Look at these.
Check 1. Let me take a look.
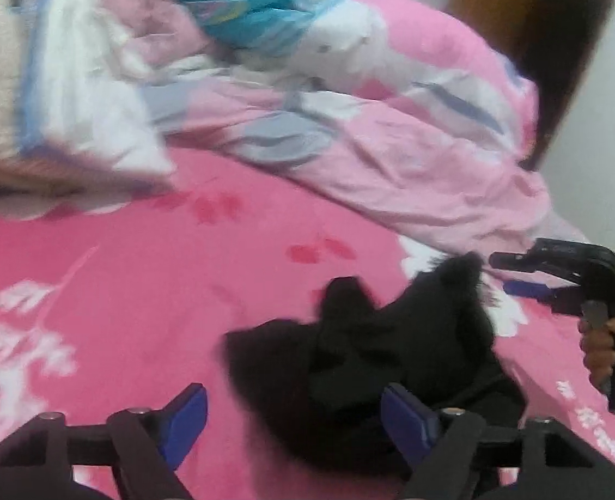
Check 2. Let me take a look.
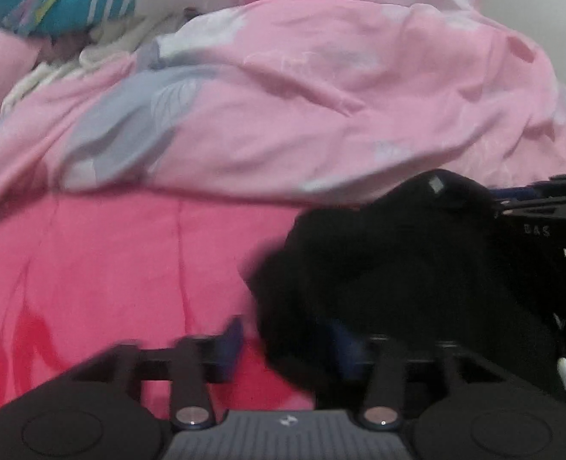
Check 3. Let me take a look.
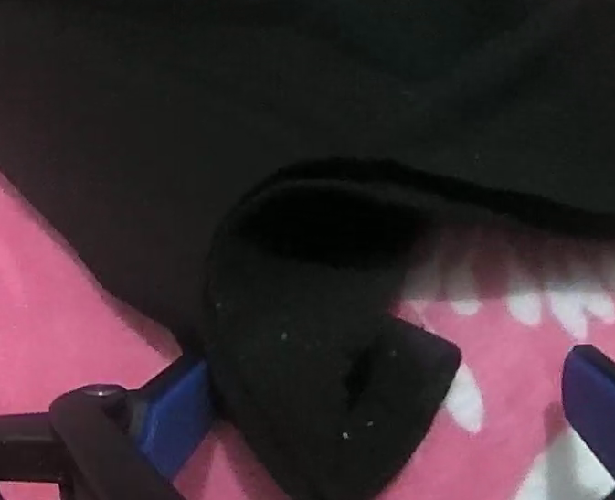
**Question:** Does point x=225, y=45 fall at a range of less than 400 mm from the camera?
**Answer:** Yes.

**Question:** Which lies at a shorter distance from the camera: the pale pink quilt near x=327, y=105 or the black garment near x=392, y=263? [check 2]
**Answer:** black garment

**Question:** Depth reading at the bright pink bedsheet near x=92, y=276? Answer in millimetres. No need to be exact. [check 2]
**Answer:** 196

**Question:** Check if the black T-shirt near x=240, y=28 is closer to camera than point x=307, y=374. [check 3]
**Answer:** No.

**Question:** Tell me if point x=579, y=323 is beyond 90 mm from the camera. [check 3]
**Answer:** Yes.

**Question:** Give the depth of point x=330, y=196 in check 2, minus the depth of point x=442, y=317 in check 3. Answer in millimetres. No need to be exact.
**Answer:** 62

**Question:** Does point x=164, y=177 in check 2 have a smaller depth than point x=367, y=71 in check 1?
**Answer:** Yes.

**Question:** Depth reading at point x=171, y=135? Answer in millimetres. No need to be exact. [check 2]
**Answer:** 253

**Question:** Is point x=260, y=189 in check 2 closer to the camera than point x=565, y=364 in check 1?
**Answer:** Yes.

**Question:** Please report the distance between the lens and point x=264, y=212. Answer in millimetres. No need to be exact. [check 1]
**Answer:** 535

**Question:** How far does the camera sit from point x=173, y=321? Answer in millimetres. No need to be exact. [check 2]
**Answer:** 173

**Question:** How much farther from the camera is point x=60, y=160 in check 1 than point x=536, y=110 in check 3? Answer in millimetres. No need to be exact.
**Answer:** 118

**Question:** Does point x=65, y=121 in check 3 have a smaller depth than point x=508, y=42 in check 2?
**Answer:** Yes.

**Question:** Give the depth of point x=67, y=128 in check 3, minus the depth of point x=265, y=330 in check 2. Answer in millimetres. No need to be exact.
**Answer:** 66

